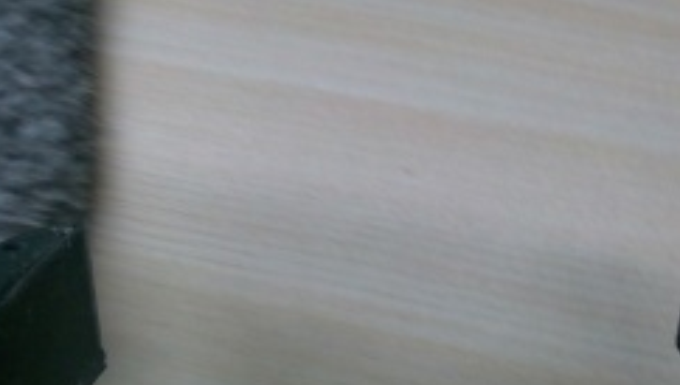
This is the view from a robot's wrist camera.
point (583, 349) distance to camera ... 12.1 cm
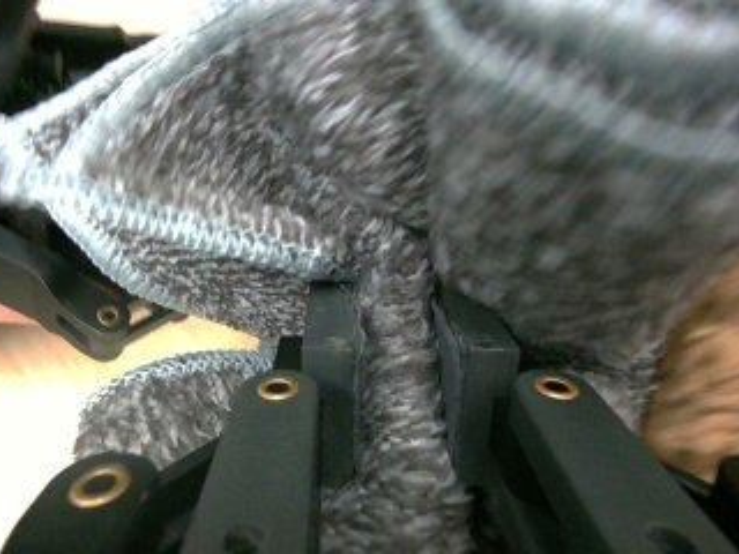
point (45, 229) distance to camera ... 12.3 cm
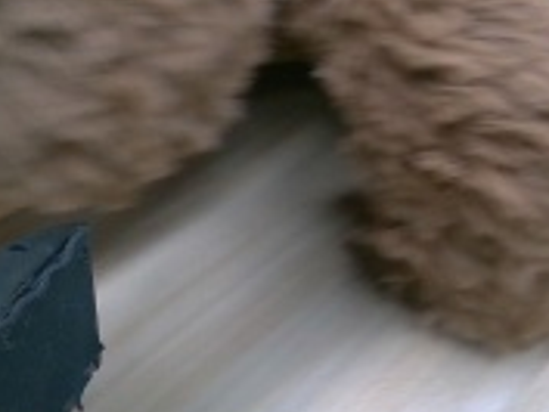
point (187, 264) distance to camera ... 15.8 cm
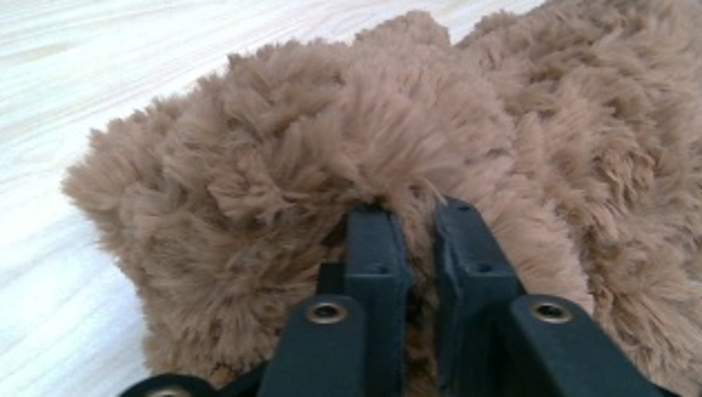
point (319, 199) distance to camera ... 10.4 cm
